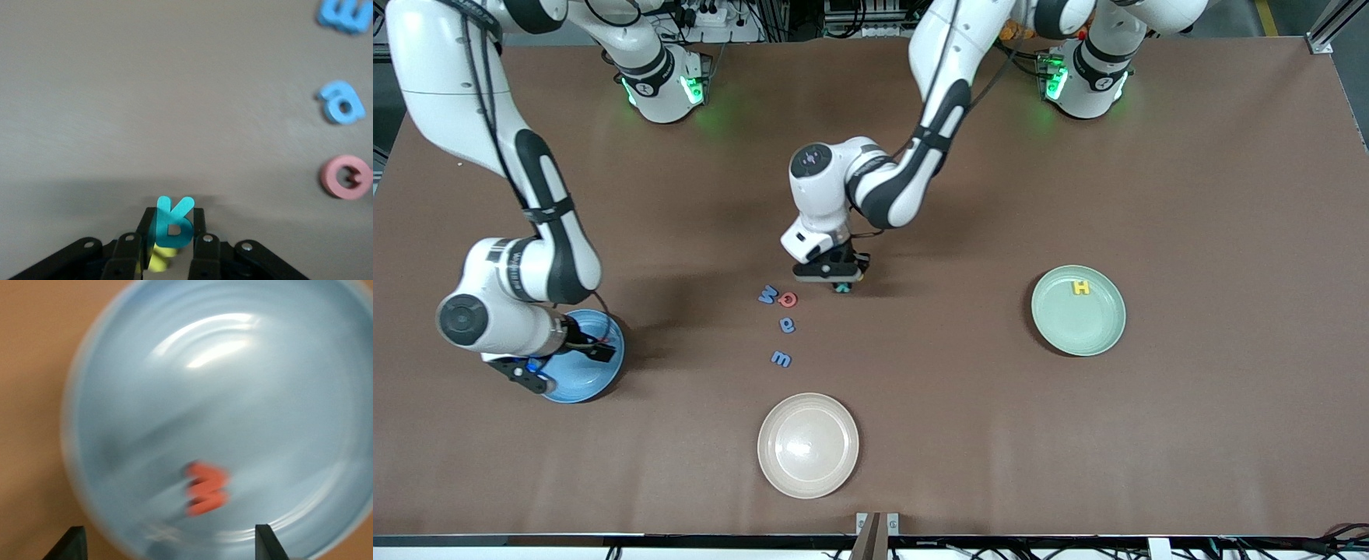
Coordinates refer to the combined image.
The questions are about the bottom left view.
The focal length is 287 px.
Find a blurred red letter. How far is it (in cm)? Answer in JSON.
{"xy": [206, 489], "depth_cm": 18.4}
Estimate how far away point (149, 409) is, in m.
0.176
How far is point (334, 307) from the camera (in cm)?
16.4
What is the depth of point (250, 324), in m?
0.172
